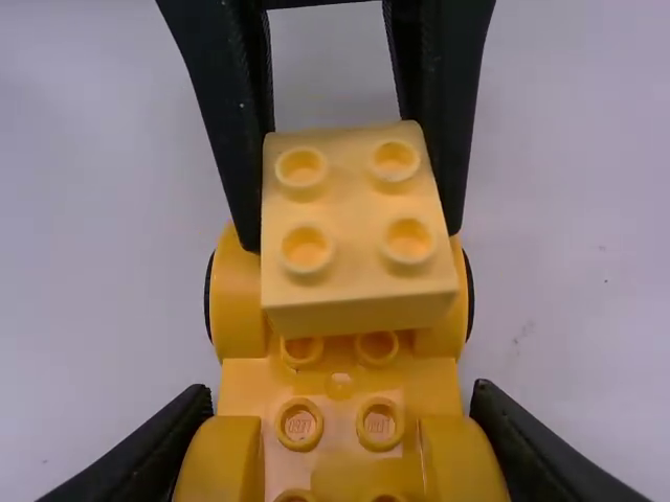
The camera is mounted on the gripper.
Of the surface at [540, 283] and the surface at [164, 455], the shallower in depth is the surface at [164, 455].
Measured in 3D, the distance from the surface at [57, 85] to the surface at [71, 231] is 84 mm.
The depth of the surface at [643, 243] is 128 mm.
The surface at [83, 433] is at a depth of 103 mm.
The surface at [57, 85] lies at roughly 176 mm from the camera.
